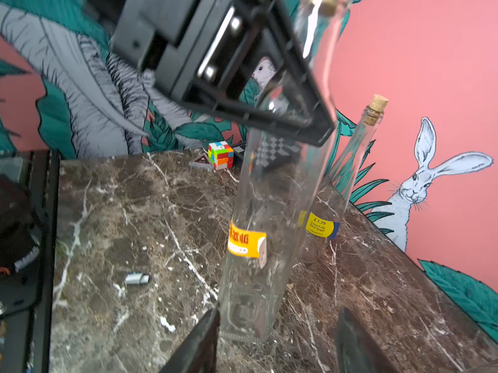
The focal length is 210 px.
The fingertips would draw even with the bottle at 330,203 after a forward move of 27.8 cm.
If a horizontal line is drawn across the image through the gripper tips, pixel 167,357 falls below it.
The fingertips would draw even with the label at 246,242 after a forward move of 5.9 cm.
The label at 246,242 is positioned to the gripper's left.
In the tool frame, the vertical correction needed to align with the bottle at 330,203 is 9.5 cm down.
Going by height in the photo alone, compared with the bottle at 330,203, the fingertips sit lower.
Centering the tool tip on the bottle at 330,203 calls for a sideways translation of 9.6 cm to the right.
